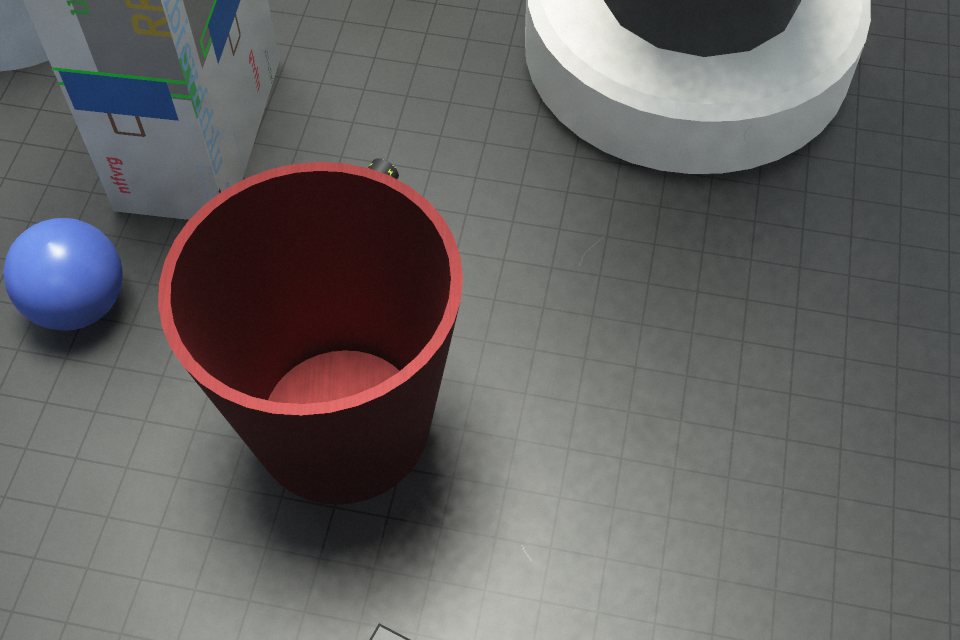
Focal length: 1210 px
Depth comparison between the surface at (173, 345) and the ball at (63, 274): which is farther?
The ball at (63, 274)
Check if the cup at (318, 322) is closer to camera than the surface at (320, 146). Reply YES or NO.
YES
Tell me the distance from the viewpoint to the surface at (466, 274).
40.0 centimeters
